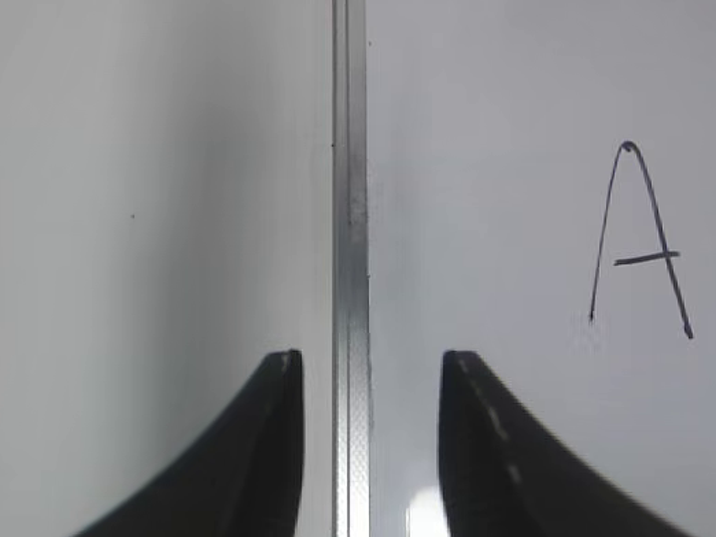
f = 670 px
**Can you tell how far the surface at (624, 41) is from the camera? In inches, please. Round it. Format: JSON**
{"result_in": 15}

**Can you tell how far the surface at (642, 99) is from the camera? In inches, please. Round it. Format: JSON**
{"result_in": 15}

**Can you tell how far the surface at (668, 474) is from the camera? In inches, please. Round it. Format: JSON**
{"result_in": 14}

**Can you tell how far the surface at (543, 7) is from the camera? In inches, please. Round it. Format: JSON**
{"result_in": 15}

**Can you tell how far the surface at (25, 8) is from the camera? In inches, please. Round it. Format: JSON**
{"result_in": 15}

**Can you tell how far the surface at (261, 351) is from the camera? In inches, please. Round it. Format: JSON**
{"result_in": 14}

